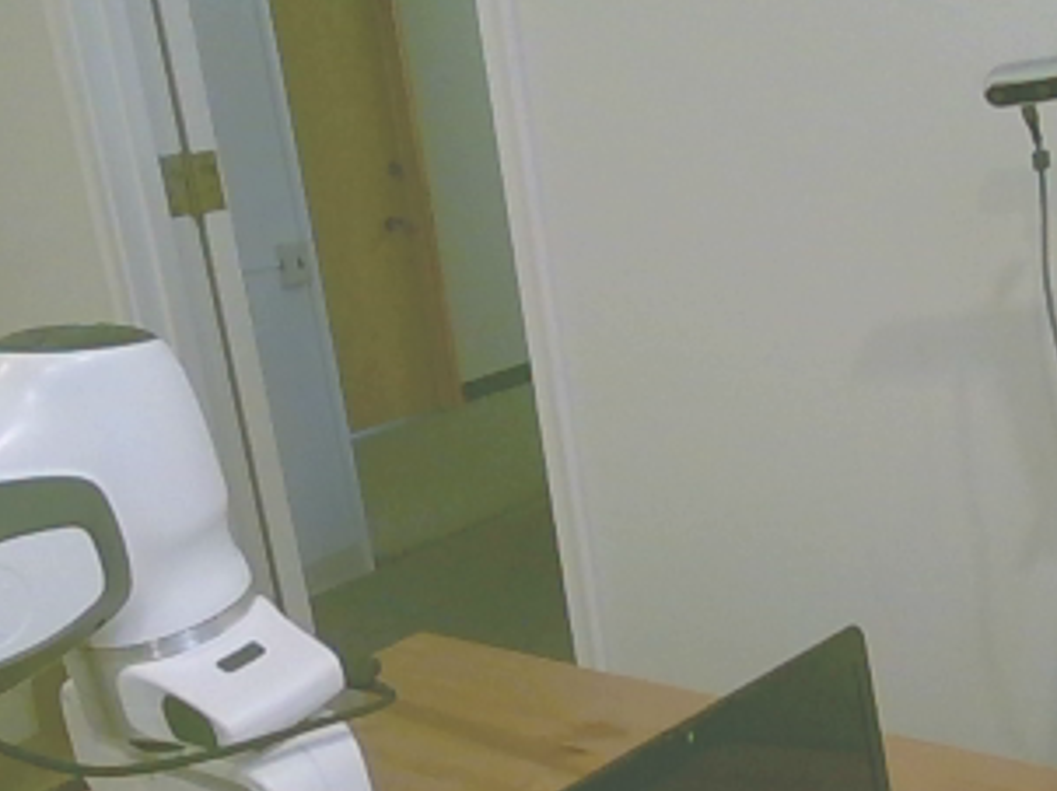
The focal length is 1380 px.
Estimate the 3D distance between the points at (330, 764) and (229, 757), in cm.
4.2
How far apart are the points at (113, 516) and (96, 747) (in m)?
0.191
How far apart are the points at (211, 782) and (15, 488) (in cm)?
17.6
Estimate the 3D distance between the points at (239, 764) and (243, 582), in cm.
8.4
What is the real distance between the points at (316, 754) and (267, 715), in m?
0.030
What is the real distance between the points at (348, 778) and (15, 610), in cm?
15.8
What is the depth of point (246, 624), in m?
0.618
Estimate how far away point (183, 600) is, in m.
0.594
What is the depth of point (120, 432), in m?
0.563
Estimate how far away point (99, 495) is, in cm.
54.9
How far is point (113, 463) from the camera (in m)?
0.563
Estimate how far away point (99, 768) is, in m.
0.696
